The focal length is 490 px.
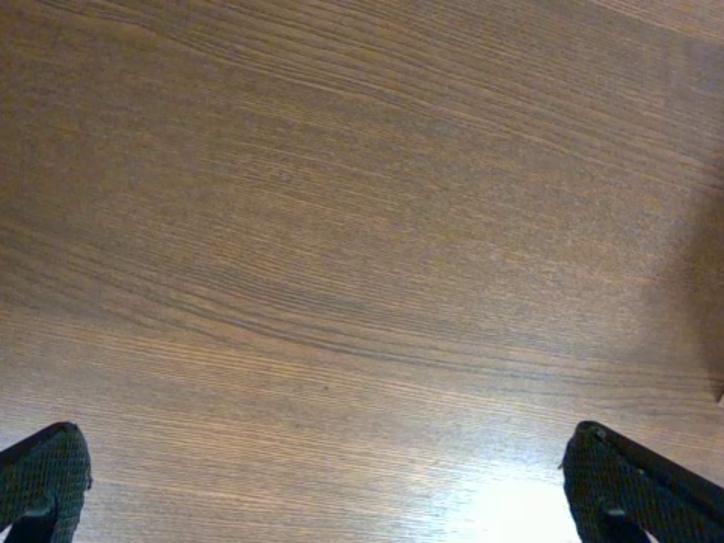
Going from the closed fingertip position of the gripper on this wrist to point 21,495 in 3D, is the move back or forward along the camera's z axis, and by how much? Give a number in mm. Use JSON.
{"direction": "back", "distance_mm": 22}

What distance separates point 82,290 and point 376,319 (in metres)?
0.183

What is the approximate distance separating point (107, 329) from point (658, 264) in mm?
383

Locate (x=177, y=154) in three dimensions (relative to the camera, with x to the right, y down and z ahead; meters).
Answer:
(-0.112, -0.071, 0.289)

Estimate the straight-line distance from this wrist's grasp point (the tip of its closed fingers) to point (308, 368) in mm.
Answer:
226

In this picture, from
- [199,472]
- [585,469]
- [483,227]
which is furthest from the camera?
[483,227]

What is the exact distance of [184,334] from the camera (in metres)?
0.298

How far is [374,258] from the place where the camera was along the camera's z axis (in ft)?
1.056

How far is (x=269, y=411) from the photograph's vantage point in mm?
313

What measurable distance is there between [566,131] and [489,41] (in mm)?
82

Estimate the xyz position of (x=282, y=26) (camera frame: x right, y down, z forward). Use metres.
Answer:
(-0.049, -0.151, 0.298)

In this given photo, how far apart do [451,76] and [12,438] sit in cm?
35.5

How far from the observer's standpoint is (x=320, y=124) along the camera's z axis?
12.10 inches

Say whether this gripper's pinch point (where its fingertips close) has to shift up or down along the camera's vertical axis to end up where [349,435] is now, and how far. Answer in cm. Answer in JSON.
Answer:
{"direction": "down", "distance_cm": 7.5}

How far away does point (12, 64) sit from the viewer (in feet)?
0.869

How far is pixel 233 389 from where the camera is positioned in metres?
0.307

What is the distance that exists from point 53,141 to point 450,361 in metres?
0.284

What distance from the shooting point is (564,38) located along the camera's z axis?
0.341m

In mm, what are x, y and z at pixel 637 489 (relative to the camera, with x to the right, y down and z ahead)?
(42, 33, 76)

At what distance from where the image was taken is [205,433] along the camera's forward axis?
0.305 meters

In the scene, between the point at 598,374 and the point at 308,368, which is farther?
the point at 598,374

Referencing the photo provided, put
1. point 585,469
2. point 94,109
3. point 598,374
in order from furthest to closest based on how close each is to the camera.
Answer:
1. point 598,374
2. point 94,109
3. point 585,469

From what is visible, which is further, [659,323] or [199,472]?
[659,323]

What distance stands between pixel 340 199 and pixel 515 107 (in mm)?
136

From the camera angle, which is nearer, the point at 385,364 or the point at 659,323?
the point at 385,364

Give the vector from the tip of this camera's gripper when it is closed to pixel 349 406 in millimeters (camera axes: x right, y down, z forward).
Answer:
(-2, 56, 231)

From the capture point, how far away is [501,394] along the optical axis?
35.0cm
